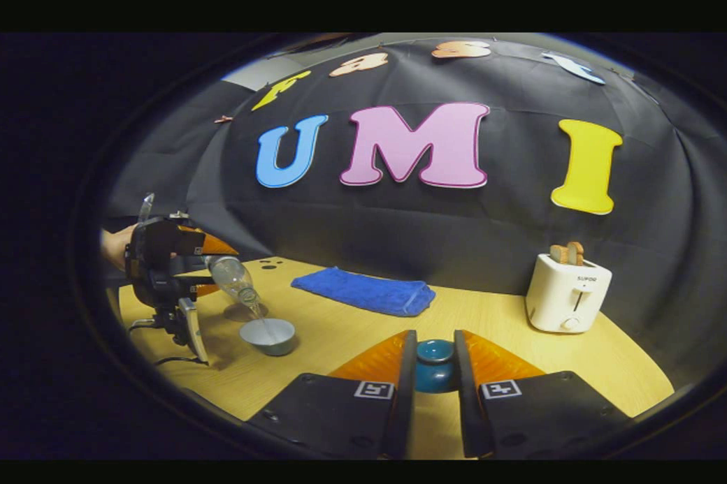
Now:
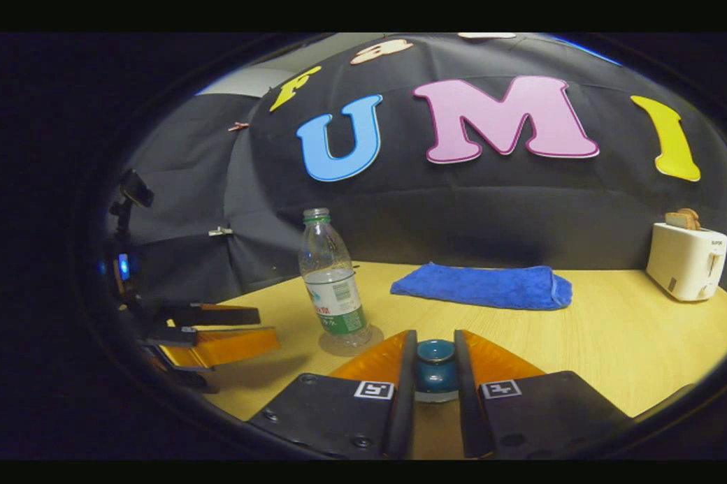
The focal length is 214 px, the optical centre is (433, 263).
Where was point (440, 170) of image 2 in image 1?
[349, 190]
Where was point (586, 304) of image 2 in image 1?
[435, 316]
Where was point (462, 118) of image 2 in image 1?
[375, 145]
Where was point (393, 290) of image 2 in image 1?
[293, 283]
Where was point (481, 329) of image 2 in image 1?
[331, 319]
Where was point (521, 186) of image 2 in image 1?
[408, 209]
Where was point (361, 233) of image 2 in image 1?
[287, 234]
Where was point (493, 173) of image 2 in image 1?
[388, 197]
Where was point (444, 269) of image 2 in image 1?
[341, 273]
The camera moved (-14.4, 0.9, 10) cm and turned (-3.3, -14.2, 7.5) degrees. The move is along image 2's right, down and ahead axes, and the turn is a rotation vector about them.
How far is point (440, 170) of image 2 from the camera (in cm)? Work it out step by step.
In image 1: (349, 190)
Lens distortion: too large to triangulate
Estimated depth ≈ 43.0 cm
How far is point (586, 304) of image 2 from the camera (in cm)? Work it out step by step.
In image 1: (435, 316)
Lens distortion: too large to triangulate
Estimated depth ≈ 27.9 cm
